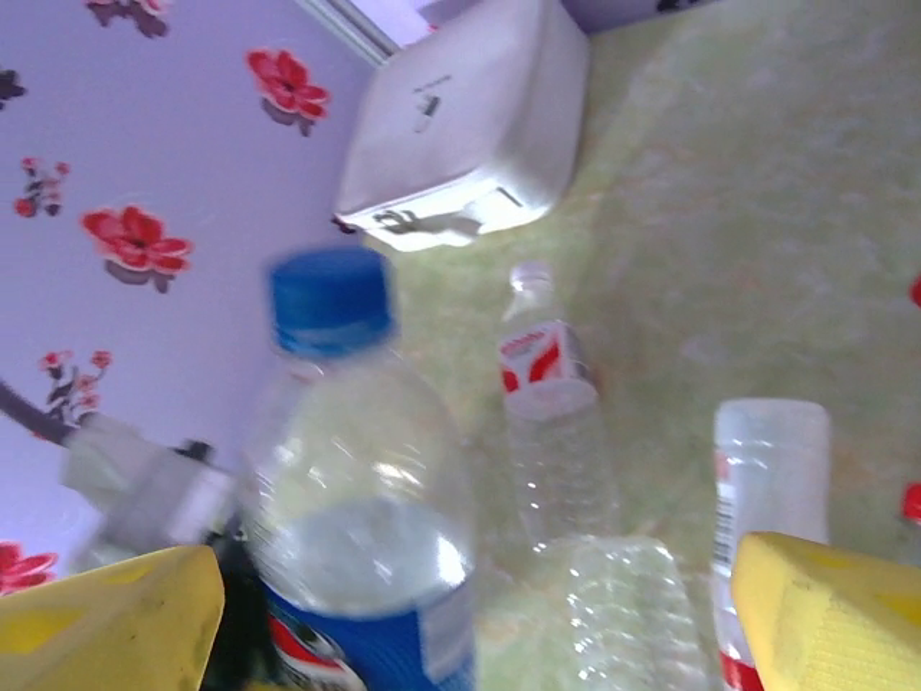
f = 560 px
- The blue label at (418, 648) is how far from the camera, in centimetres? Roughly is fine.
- About 17 cm from the camera.
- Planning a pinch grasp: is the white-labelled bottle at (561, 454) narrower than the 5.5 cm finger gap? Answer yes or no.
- No
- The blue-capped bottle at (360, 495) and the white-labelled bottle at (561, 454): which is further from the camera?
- The white-labelled bottle, I'd say.
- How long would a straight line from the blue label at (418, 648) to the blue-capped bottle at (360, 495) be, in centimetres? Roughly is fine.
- The distance is about 6 cm.
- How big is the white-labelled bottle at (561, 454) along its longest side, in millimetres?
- It's 216 mm long.
